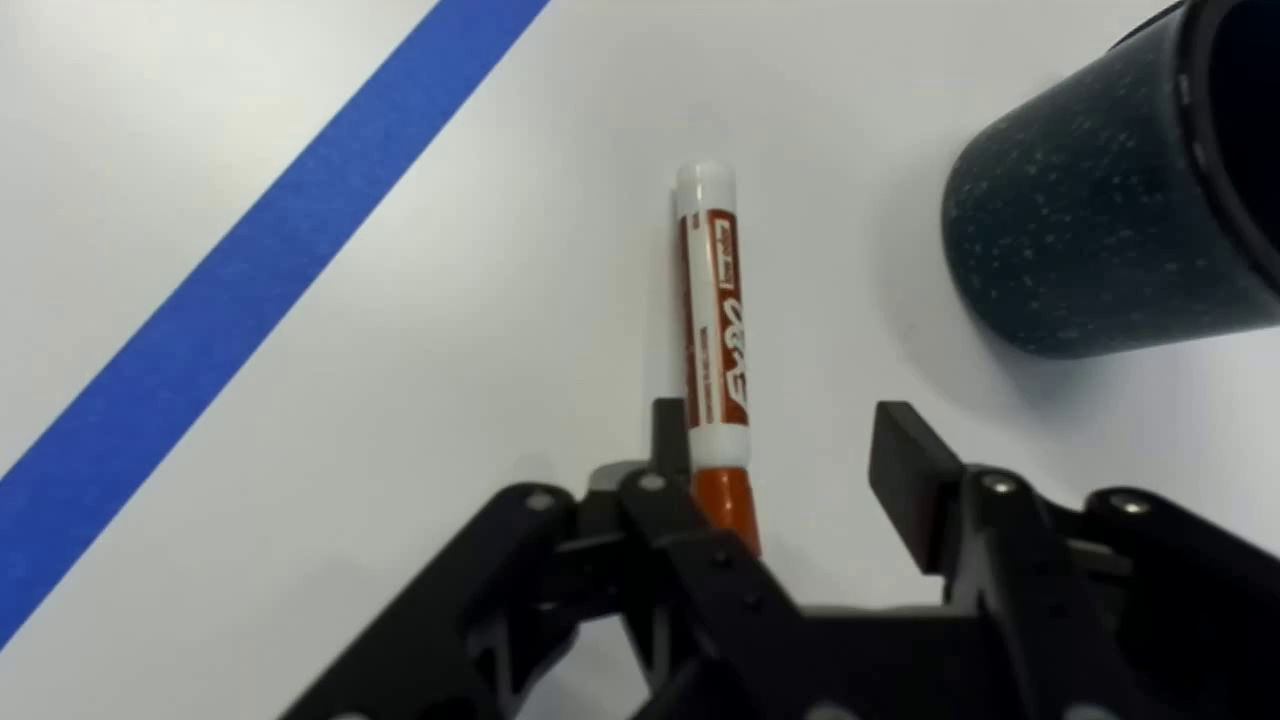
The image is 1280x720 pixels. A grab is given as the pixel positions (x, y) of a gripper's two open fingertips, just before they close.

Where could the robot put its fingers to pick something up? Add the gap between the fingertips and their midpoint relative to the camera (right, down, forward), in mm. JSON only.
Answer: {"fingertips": [[640, 313], [756, 323]], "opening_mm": 38, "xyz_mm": [17, -13, 222]}

